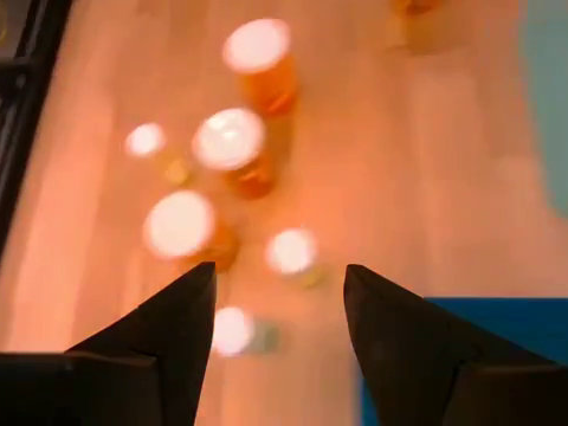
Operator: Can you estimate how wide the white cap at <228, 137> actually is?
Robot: 0.046 m
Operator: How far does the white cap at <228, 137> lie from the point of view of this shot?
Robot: 0.254 m
